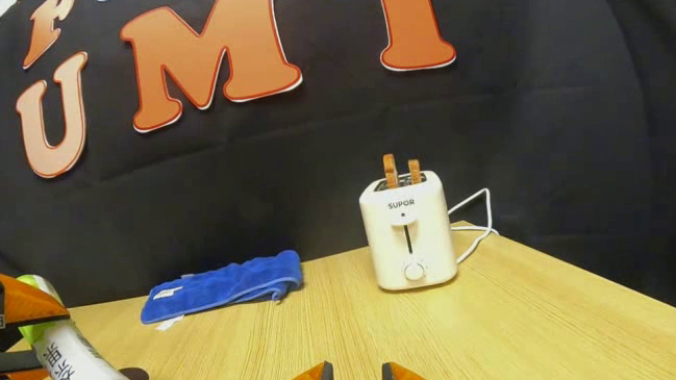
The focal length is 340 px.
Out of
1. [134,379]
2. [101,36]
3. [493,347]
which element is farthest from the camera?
[101,36]

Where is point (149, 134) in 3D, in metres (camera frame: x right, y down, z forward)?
(-0.433, -0.153, 0.676)

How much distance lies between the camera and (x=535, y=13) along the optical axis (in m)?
0.592

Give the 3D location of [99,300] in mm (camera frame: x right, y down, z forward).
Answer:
(-688, 334, 727)

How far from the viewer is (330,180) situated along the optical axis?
0.741m

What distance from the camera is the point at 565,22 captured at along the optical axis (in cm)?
53.7

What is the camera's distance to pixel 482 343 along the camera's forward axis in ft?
0.989

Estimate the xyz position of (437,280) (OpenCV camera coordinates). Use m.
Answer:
(0.153, 0.156, 0.478)

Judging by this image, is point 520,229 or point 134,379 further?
point 520,229

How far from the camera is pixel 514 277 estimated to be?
436mm

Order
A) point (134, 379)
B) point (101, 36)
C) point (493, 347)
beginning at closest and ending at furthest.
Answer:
point (493, 347) < point (134, 379) < point (101, 36)

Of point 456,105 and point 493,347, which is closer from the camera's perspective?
point 493,347

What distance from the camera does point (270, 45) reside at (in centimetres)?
66.5

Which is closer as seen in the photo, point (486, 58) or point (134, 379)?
point (134, 379)

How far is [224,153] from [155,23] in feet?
1.388

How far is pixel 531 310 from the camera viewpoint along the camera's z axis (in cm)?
33.1

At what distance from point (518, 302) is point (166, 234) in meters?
0.743

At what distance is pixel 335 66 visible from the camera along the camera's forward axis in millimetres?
688

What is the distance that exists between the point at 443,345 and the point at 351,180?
0.484m

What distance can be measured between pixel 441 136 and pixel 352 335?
1.755ft

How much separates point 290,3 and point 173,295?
785 mm

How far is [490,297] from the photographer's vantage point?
1.310 ft

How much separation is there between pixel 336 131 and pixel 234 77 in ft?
0.868
